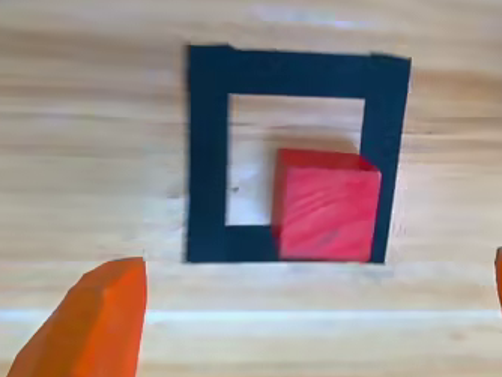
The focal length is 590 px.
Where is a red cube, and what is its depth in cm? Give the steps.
Location: (325, 191)
Opposite edges: (322, 258), (329, 152)
Apparent span = sqrt((329 - 322)^2 + (258 - 152)^2) = 106 px
Physical span ≈ 4.8 cm
Distance from the camera = focal length * physical span / apparent span = 590 * 4.8 / 106 = 26.7 cm
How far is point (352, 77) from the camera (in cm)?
27.0
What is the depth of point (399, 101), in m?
0.277
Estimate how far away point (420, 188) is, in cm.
29.3
